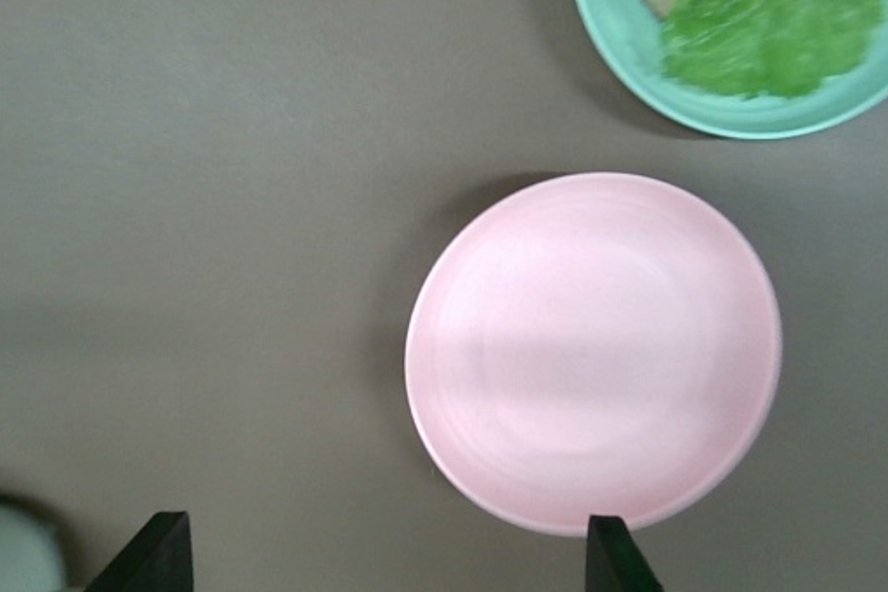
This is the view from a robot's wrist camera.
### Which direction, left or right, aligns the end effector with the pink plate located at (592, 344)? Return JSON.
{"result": "right"}

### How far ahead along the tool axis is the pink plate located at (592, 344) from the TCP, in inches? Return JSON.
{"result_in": 8.5}

